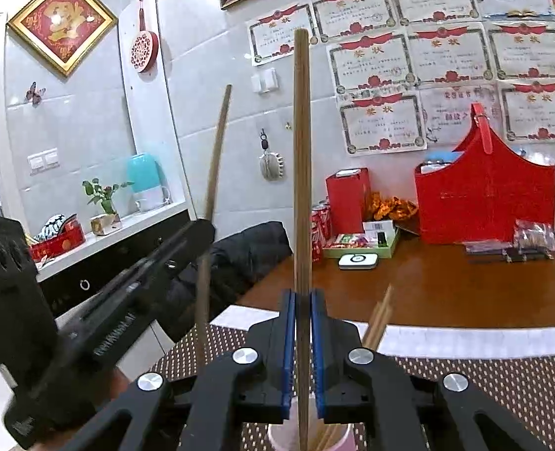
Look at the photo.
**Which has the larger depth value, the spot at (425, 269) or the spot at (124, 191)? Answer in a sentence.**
Of the spot at (425, 269) and the spot at (124, 191), the one sitting further away is the spot at (124, 191).

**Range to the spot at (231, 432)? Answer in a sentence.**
The image puts the spot at (231, 432) at a depth of 53 mm.

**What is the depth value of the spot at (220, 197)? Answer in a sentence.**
The depth at the spot at (220, 197) is 1383 mm.

